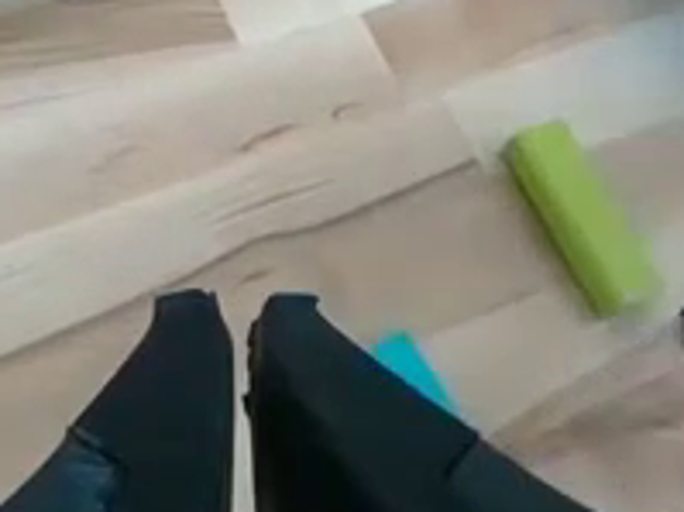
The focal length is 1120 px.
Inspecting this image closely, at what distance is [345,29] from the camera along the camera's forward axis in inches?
17.91

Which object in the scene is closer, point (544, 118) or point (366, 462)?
point (366, 462)

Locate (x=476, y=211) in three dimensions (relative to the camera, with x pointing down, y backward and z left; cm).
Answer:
(-1.8, -44.5, -4.9)

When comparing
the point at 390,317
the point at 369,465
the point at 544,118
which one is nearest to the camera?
the point at 369,465

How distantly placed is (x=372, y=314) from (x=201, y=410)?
1.107 feet

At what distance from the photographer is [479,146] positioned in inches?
17.92

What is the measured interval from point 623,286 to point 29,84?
0.232 meters

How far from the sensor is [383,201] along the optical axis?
0.433m

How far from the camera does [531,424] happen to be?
1.381 feet

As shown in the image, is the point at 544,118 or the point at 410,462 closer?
the point at 410,462

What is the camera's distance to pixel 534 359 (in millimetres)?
431

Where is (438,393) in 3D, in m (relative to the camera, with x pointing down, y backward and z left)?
(0.047, -0.403, -0.031)

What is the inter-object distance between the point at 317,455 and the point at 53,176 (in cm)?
33.4

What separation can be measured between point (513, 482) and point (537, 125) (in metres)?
0.389

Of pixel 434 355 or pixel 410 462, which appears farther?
pixel 434 355

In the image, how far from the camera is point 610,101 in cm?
48.2

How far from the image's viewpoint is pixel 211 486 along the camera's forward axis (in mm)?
69

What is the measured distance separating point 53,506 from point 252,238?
34.7 cm

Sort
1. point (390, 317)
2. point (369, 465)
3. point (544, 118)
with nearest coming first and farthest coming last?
1. point (369, 465)
2. point (390, 317)
3. point (544, 118)

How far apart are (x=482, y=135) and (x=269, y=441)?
37.6 centimetres

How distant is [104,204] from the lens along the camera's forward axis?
15.65 inches

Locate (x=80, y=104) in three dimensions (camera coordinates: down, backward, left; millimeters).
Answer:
(-57, -407, 98)

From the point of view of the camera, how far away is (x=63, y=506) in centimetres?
6.5
